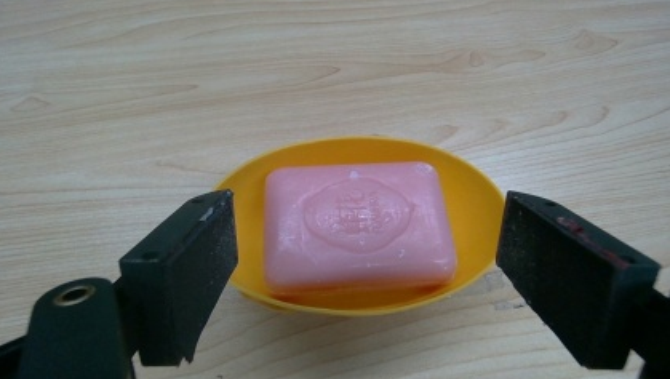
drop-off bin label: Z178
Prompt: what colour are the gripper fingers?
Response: The gripper fingers are black.

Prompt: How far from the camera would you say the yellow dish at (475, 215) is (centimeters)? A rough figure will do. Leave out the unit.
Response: 15

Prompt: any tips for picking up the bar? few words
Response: Grip gently, it may be slippery.

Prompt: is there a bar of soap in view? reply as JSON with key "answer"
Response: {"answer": "yes"}

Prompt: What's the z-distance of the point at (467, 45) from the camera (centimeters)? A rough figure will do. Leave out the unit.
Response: 27

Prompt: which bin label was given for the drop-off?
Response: The drop-off bin label is Z178.

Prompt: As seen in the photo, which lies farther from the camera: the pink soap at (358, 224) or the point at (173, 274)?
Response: pink soap at (358, 224)

